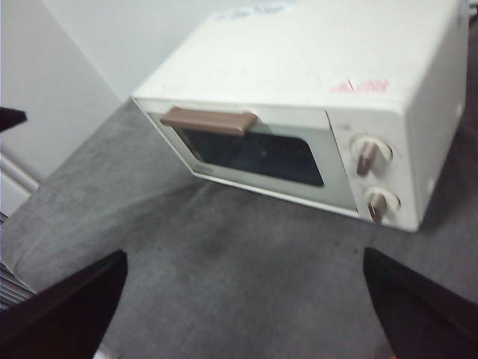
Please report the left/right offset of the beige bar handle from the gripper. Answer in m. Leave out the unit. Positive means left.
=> +0.027
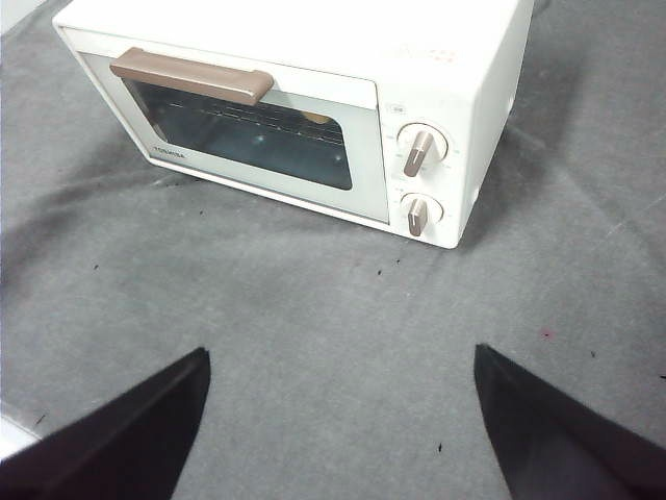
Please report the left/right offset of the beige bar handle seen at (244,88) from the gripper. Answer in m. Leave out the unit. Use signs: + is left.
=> +0.070
